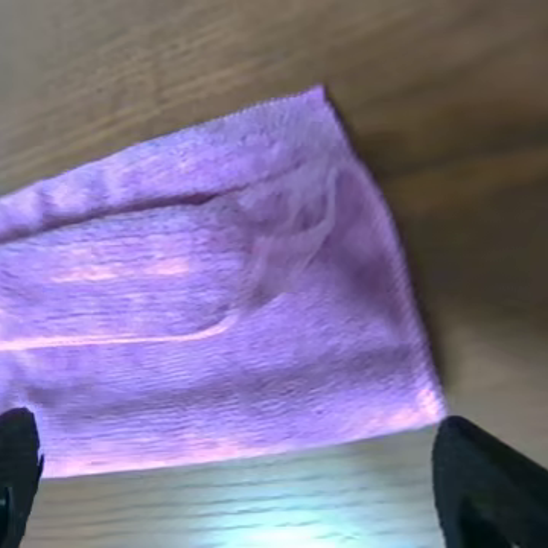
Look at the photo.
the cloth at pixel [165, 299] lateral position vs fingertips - Left by 1 inch
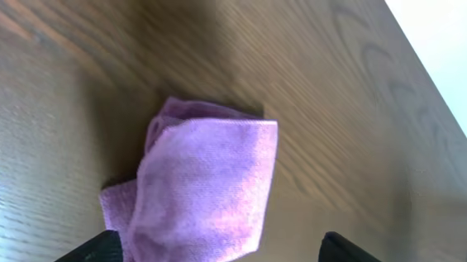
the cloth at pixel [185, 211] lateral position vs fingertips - Left by 1 inch
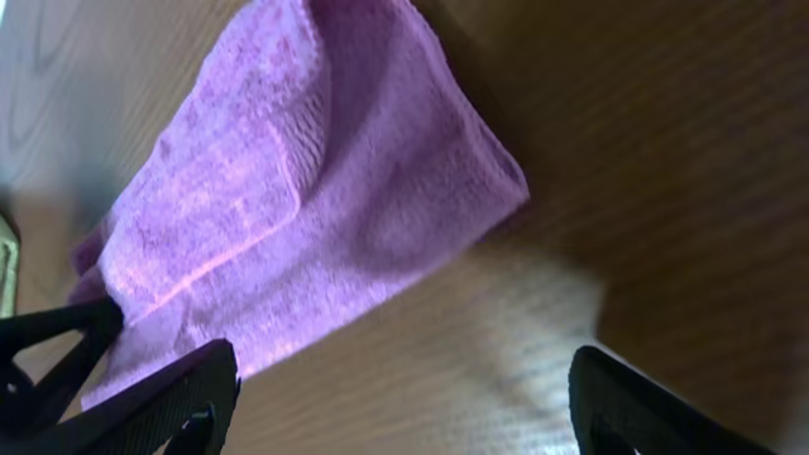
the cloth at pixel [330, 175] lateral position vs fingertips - Left by 1 inch
